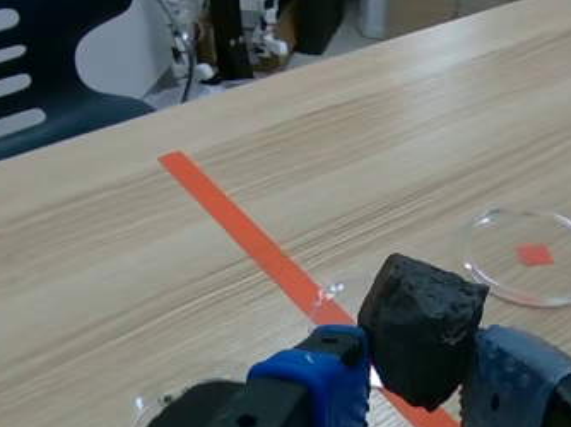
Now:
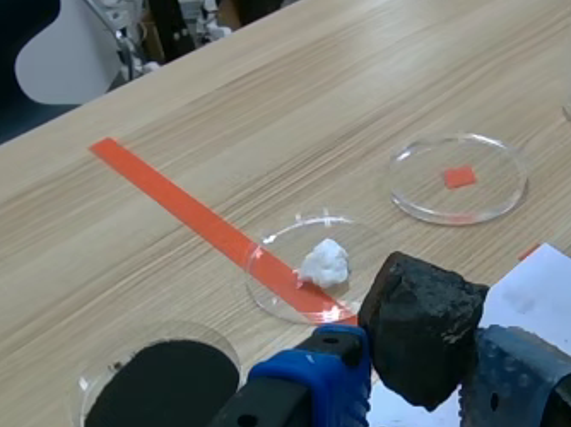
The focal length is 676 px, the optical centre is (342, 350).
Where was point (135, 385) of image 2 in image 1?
[184, 422]
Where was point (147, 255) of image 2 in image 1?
[209, 283]
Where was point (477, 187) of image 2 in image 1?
[552, 269]
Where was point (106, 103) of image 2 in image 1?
[178, 113]
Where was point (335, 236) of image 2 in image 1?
hidden
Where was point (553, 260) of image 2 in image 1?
out of view
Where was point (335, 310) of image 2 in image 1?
hidden
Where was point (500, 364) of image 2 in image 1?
on the gripper
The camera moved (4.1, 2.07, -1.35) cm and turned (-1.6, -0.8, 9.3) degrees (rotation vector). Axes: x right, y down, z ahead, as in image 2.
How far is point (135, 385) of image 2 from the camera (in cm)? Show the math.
Same point in image 1: (184, 422)
Lens distortion: small
With the camera's turn undone = (184, 422) rotated by (1.6, 0.8, -9.3) degrees = (206, 426)
Shift in x = 206 - 135 = 71 px
Pixels from centre = 206 - 342 = -136 px
Depth = (focal length * move right - pixels from centre * move ahead) / shift = (676 * 4.1 - (-136) * (-1.35)) / 71 = (2771.6 - 183.6) / 71 = 2588 / 71 = 36.5 cm
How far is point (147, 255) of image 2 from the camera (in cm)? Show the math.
Same point in image 1: (209, 283)
Lens distortion: small
With the camera's turn undone = (209, 283) rotated by (1.6, 0.8, -9.3) degrees = (208, 286)
Shift in x = 208 - 147 = 61 px
Pixels from centre = 208 - 342 = -134 px
Depth = (focal length * move right - pixels from centre * move ahead) / shift = (676 * 4.1 - (-134) * (-1.35)) / 61 = (2771.6 - 180.9) / 61 = 2590.7 / 61 = 42.5 cm
